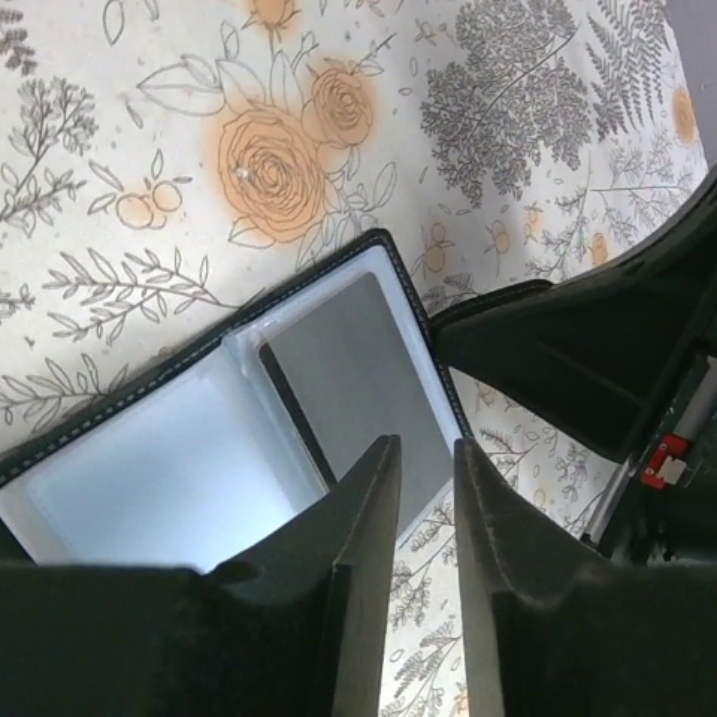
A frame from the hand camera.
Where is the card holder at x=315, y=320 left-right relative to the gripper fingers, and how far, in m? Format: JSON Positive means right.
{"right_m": -0.036}
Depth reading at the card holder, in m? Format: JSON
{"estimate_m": 0.202}
